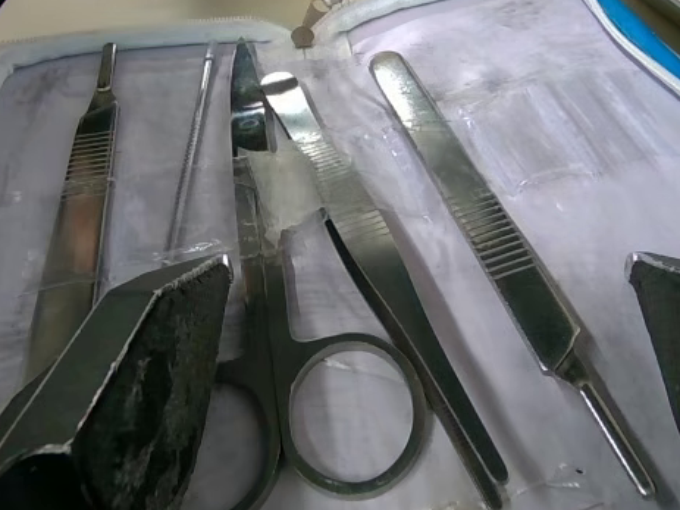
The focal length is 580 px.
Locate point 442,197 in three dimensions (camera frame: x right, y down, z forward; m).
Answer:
(0.020, -0.011, 0.113)

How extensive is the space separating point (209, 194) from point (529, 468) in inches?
3.10

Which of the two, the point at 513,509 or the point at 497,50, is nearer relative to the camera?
the point at 513,509

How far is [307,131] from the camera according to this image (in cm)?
13.0

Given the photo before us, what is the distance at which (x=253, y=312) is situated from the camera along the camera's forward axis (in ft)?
0.327

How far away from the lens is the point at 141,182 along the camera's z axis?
124 millimetres

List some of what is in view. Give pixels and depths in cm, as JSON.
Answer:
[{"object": "pack", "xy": [522, 124], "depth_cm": 12.5}]

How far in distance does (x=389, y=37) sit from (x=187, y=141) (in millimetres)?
64

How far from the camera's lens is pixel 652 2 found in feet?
0.527

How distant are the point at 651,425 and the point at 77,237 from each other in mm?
105

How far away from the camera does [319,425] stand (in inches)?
3.41

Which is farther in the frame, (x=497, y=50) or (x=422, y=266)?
(x=497, y=50)

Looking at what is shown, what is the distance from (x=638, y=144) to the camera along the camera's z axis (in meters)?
0.116

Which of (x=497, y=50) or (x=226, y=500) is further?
(x=497, y=50)

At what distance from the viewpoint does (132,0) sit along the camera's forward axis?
0.635 ft

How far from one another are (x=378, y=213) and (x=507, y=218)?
0.081 feet

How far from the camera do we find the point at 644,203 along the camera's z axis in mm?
105

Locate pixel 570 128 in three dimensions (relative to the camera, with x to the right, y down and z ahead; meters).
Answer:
(0.050, -0.028, 0.122)
